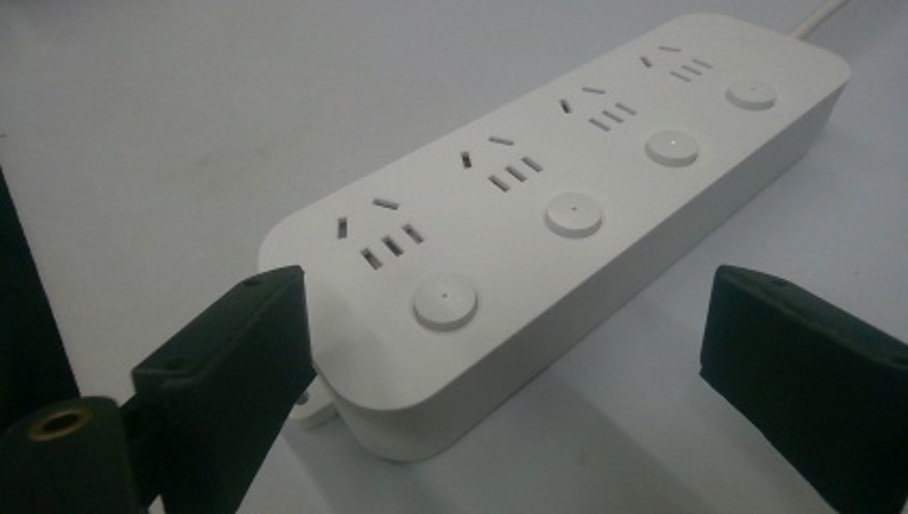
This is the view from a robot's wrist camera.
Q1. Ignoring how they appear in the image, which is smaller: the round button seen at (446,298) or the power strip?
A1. round button

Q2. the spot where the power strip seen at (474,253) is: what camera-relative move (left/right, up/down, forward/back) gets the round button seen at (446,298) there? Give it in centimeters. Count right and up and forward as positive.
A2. [1, 1, 1]

